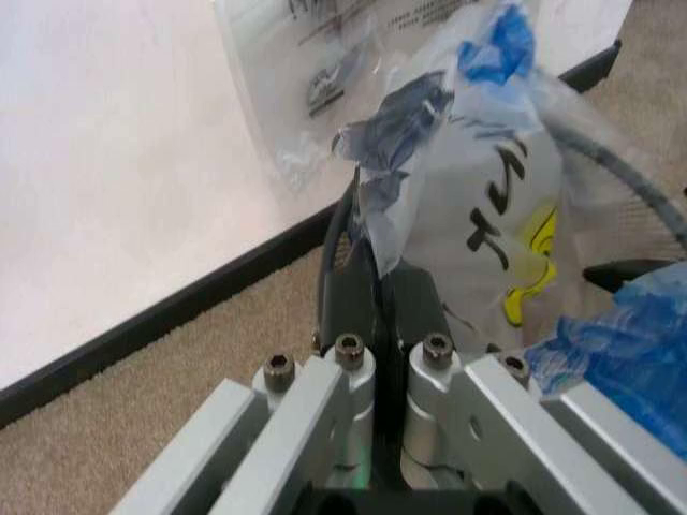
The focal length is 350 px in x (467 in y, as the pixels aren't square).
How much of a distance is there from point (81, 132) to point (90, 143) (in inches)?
0.42

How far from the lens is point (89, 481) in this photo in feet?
1.43

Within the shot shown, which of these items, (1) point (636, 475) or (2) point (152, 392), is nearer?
(1) point (636, 475)

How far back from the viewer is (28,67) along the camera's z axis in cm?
27.1

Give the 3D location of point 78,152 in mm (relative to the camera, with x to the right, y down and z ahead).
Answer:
(-246, -76, 322)

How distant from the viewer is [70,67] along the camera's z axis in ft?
0.93

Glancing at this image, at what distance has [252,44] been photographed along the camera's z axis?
264mm

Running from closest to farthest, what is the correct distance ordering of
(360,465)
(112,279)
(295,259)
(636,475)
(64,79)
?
1. (636,475)
2. (360,465)
3. (64,79)
4. (112,279)
5. (295,259)

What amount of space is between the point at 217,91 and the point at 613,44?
0.70 m

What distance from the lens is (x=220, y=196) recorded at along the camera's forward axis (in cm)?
42.5

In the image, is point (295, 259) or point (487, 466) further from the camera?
point (295, 259)

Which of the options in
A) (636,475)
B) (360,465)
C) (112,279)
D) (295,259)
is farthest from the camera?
(295,259)

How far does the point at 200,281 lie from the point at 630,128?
741 millimetres

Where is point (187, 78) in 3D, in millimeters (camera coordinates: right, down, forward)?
(-147, -130, 329)

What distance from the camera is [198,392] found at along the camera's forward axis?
1.552 ft

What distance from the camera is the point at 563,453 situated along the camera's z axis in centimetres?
6.1

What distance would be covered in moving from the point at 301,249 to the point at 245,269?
0.09 m

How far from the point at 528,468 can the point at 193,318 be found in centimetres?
52.5

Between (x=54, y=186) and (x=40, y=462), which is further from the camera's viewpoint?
(x=40, y=462)

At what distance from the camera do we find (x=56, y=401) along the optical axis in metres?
0.48

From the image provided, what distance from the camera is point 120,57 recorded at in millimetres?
295

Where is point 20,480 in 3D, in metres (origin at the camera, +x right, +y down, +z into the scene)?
(-0.410, 0.210, 0.444)

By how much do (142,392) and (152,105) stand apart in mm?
306
